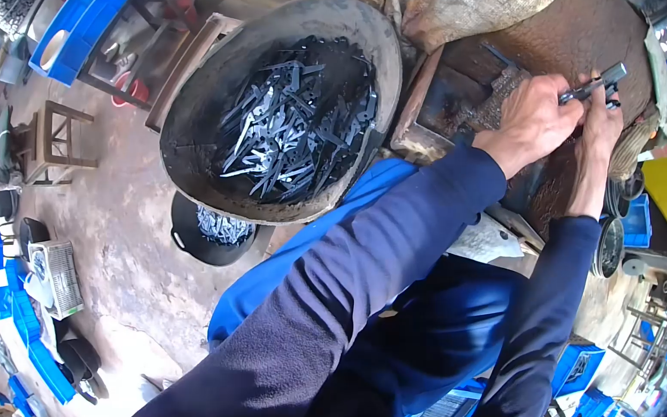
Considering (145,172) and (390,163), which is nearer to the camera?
(390,163)

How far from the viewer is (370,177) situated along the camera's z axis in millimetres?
322

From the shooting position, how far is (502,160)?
0.658 ft

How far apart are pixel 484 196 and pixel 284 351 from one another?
8.20 inches

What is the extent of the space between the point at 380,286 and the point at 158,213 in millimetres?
1419

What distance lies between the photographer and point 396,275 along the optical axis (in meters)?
0.22

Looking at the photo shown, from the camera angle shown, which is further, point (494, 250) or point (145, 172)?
point (145, 172)

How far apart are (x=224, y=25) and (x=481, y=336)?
919 millimetres

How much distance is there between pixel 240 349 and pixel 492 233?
1.770ft

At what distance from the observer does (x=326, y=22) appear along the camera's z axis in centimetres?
42.9

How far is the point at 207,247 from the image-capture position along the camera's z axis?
1.09 m

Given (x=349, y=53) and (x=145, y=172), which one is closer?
(x=349, y=53)

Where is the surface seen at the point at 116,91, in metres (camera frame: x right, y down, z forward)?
(-1.029, -0.551, 0.841)

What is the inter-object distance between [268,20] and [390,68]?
24.6 centimetres

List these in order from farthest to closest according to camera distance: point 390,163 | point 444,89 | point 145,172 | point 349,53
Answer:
point 145,172
point 444,89
point 349,53
point 390,163

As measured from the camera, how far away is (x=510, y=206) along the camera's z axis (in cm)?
52.4

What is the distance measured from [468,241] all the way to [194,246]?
3.458 ft

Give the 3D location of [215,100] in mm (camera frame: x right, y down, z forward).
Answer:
(-240, -221, 469)

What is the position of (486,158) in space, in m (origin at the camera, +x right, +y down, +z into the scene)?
(0.134, -0.043, 0.201)

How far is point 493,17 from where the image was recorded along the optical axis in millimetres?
243

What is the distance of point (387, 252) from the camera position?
212mm

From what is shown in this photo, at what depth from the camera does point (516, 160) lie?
198mm

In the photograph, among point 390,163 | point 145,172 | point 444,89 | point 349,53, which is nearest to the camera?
point 390,163
